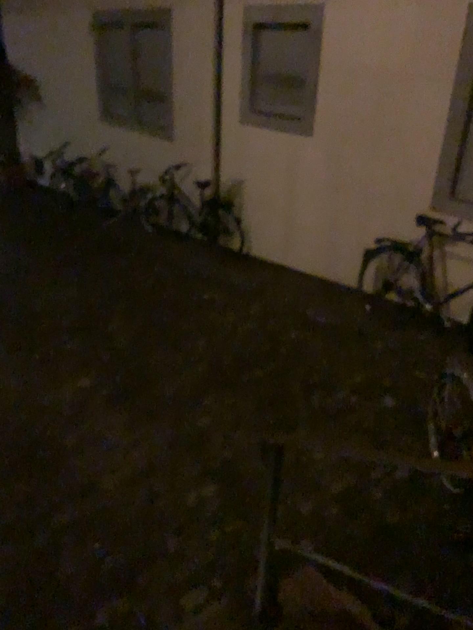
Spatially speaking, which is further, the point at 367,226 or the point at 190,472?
the point at 367,226

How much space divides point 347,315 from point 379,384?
1.13 metres

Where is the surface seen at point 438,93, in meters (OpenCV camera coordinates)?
(1.59, -1.68, 4.18)

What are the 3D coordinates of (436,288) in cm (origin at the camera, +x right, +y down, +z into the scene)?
(175, -18, 465)

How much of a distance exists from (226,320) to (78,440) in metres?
1.91

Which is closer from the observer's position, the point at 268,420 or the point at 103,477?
the point at 103,477

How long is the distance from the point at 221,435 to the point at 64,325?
2094 mm

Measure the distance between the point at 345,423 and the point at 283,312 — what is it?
1729 mm

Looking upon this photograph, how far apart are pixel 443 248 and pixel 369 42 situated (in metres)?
1.86

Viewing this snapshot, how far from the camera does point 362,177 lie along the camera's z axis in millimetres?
4891

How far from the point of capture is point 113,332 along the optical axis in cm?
459

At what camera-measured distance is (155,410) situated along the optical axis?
11.7 feet

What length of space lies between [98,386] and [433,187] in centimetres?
311

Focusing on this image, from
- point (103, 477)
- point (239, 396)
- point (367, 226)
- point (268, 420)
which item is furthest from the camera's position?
point (367, 226)

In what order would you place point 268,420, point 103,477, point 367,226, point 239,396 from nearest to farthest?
1. point 103,477
2. point 268,420
3. point 239,396
4. point 367,226

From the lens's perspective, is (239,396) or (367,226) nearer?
(239,396)

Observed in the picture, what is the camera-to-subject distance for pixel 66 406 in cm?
361

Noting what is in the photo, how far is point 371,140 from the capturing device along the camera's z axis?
4715mm

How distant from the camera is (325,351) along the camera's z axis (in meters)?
4.31

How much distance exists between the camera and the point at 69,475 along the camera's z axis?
297 cm

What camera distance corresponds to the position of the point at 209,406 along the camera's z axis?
11.9 ft

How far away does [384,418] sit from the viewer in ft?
11.2

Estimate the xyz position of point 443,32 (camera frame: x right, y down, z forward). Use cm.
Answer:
(157, -208, 402)
